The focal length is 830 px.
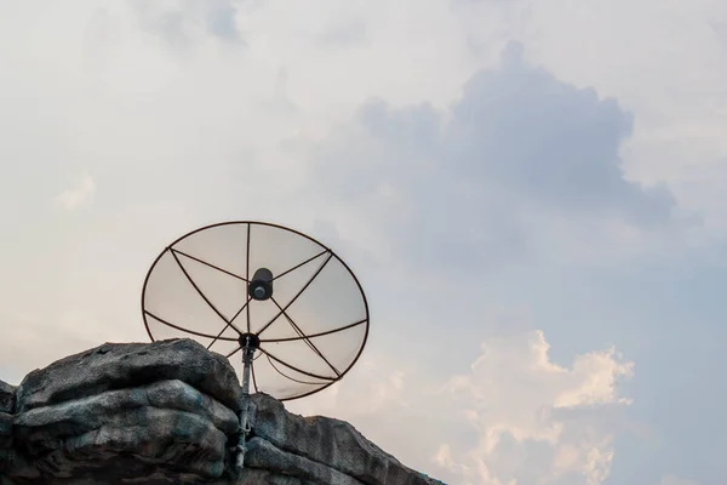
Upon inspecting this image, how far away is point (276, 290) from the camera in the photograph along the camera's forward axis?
1205 centimetres

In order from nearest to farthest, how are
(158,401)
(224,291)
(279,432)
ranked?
1. (158,401)
2. (279,432)
3. (224,291)

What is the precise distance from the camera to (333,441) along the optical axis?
1073cm

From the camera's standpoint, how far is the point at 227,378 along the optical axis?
9070mm

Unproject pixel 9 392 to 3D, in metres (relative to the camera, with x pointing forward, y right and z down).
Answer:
(9.42, -4.01, 1.69)

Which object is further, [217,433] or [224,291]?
[224,291]

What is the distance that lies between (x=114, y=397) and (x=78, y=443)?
26.3 inches

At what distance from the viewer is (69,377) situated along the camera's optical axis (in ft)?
30.1

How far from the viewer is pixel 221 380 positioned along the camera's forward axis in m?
8.95

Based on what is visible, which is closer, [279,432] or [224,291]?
[279,432]

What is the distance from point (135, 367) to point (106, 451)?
2.95 ft

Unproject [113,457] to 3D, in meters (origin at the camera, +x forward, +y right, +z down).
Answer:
(8.76, -2.63, 2.26)

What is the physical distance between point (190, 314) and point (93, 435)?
3775mm

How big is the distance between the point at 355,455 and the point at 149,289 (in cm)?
385

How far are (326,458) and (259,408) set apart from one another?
1298 millimetres

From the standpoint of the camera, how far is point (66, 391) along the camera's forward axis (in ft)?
29.7

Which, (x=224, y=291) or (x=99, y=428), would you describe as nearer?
(x=99, y=428)

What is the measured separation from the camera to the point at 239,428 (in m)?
9.34

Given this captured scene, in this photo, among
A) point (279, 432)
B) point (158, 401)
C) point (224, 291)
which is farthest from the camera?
point (224, 291)

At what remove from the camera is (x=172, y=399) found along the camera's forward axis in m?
8.40

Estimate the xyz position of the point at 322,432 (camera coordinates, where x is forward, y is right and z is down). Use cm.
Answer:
(1064, -52, 242)

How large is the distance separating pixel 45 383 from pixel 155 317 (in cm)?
283

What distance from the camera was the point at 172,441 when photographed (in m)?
8.49
